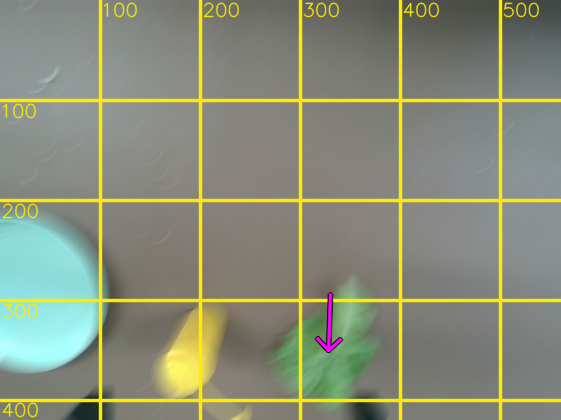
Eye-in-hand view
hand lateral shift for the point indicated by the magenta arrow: Right: 0.098 metres.
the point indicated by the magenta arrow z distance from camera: 0.503 metres.
